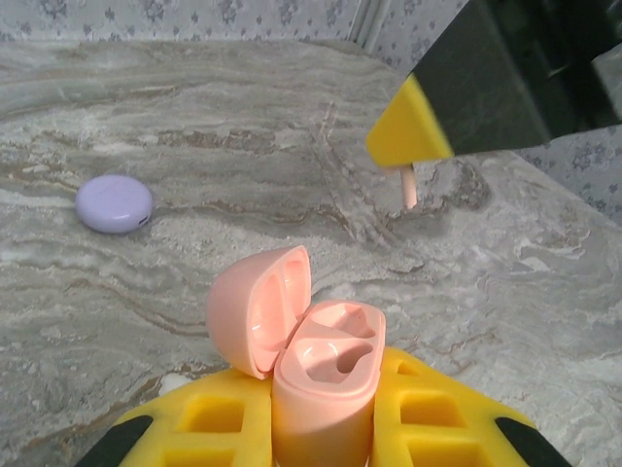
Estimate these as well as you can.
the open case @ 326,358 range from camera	8 cm.
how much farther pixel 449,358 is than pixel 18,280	6 cm.
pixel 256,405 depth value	7 cm.
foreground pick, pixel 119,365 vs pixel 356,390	Pixel 356,390.
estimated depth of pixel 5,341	20 cm.
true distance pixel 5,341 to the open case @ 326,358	21 cm.
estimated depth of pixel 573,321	35 cm.
